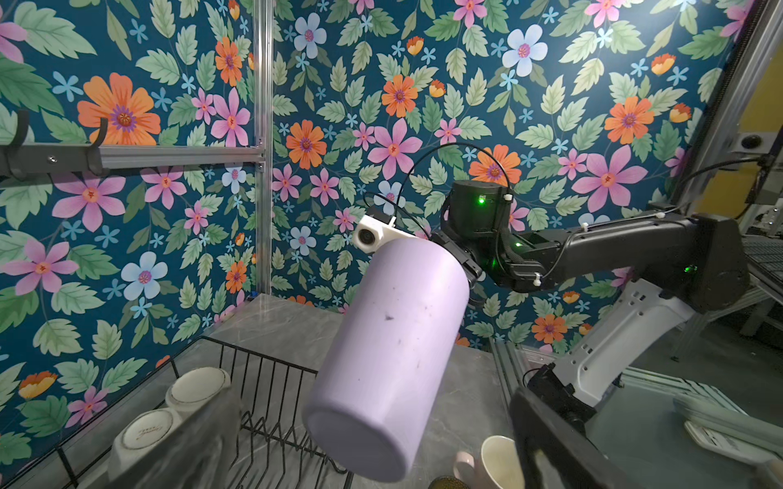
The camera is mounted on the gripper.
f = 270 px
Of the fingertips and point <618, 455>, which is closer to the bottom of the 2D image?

point <618, 455>

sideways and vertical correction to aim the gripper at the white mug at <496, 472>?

6.8 in right, 14.5 in down

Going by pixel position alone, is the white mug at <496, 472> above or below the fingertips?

below

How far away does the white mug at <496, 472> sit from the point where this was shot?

about 15.7 in

